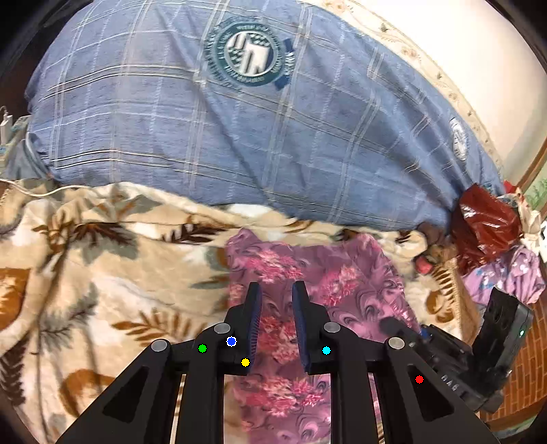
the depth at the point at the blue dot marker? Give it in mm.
About 70 millimeters from the camera.

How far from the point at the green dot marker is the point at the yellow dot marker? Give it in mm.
Roughly 16 millimeters in a straight line.

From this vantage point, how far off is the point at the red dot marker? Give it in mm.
Depth: 45 millimeters.

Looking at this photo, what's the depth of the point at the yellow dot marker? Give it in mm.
63 millimeters or so.

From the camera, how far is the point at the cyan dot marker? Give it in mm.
It's 67 millimeters away.

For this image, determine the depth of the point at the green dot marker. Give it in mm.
That's 63 millimeters.

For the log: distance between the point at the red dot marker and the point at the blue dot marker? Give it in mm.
About 71 millimeters, straight-line.

